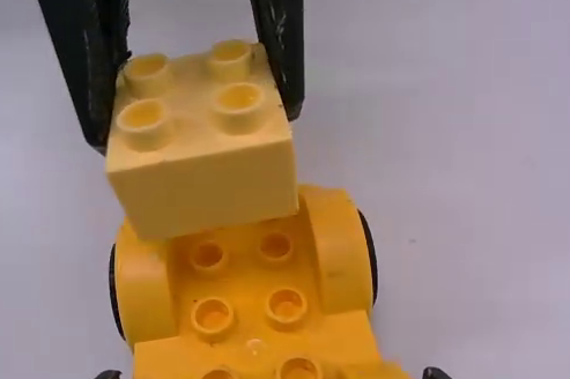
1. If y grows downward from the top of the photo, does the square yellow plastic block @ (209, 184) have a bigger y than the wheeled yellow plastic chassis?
No
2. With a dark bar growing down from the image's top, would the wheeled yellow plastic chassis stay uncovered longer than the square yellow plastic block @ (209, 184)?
Yes
